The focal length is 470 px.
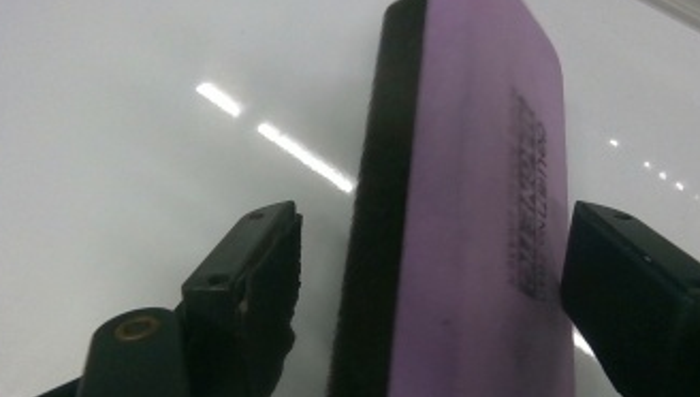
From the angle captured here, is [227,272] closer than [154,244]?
Yes

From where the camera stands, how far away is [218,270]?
7.1 centimetres

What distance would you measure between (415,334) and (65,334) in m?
0.092

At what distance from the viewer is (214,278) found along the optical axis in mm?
70

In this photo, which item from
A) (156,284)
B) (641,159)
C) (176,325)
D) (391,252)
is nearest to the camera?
(176,325)

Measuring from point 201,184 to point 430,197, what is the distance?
74 mm

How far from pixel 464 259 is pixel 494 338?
0.017m

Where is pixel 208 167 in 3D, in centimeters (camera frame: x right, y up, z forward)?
(-4.1, 0.9, 14.0)

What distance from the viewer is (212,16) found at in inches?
6.39

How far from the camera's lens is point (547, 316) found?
0.281 feet

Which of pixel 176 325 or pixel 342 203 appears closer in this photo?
pixel 176 325

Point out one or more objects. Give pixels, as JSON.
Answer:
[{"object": "purple eraser", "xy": [468, 220]}]

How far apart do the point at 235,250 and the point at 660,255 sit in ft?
0.221

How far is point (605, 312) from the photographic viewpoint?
0.254ft

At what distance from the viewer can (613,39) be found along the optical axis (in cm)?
16.5

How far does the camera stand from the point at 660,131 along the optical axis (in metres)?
0.150

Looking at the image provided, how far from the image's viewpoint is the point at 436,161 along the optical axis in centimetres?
9.4

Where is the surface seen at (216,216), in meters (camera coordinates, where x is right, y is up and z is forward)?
(-0.037, -0.005, 0.134)
